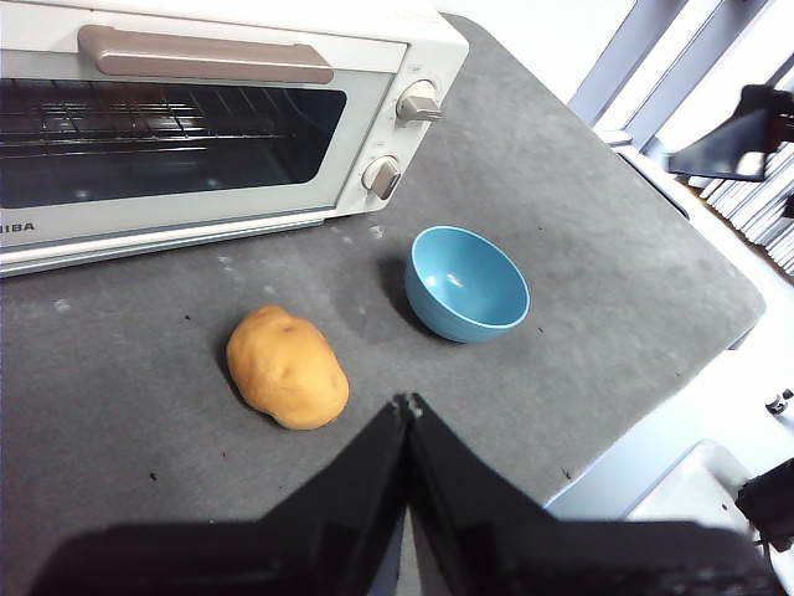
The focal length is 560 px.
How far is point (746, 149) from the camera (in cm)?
39.9
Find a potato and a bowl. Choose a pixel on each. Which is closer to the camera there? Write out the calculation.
Potato: at (288, 368), depth ≈ 35.8 cm
Bowl: at (467, 283), depth ≈ 55.6 cm
Compare the depths: 35.8 < 55.6
Closer to the camera: potato
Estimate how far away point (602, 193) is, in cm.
86.8
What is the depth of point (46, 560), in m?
0.288
